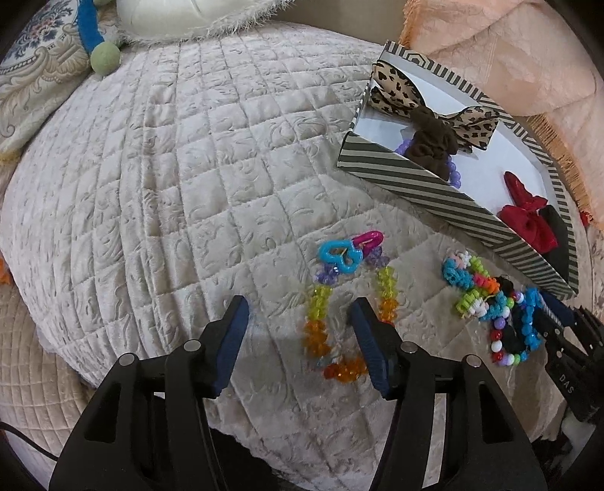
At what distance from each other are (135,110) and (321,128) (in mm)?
191

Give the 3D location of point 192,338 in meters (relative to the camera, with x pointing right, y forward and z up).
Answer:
(-0.059, 0.113, -0.050)

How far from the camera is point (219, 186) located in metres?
0.145

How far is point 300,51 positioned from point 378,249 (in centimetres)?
26.9

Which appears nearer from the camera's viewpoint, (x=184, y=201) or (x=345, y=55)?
(x=184, y=201)

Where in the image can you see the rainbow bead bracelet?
[320, 313]

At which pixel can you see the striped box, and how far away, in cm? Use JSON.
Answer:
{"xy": [426, 183], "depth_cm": 12.8}

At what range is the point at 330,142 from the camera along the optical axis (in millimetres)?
167

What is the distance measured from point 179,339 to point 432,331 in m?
0.153

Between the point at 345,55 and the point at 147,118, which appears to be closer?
the point at 147,118

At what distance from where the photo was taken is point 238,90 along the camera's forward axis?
181 mm

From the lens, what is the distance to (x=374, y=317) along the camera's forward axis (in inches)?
3.88

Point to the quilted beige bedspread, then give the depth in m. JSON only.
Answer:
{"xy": [196, 181], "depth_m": 0.144}

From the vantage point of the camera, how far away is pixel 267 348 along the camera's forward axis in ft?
0.376

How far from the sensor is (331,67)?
211 millimetres

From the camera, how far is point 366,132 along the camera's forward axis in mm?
170

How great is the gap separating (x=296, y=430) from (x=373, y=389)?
0.050m

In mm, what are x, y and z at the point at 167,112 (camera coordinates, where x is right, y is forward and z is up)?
(-121, 164, 125)

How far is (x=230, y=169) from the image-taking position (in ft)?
0.492

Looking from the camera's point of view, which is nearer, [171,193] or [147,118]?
[171,193]
